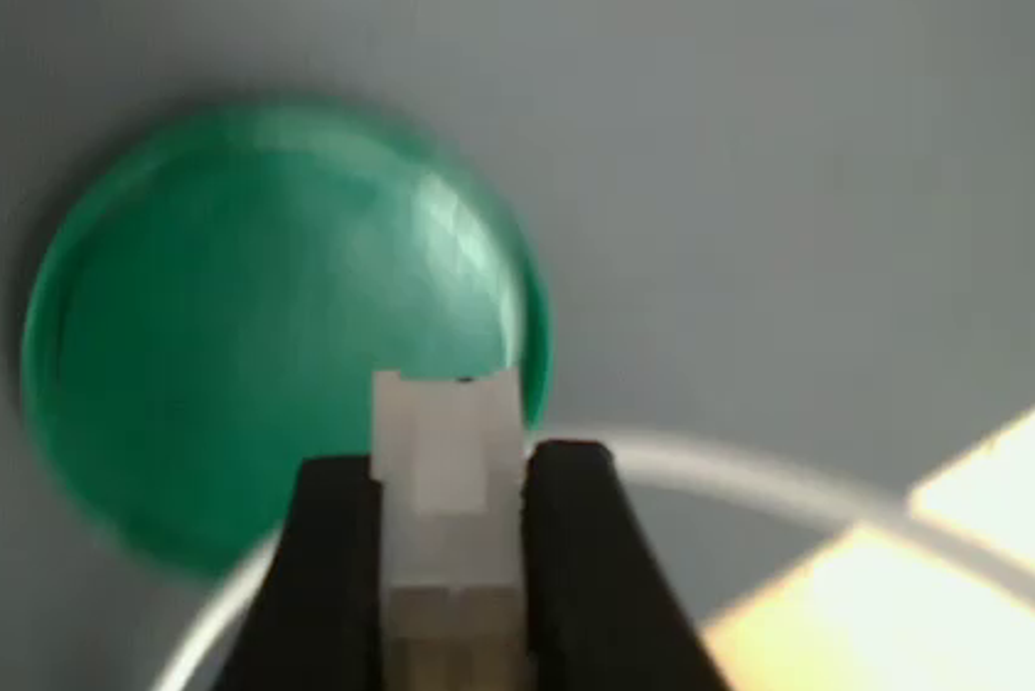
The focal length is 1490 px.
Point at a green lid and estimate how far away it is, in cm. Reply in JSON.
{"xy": [274, 252], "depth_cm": 24.4}
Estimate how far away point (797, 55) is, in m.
0.24
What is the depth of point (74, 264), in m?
0.24
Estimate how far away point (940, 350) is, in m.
0.26
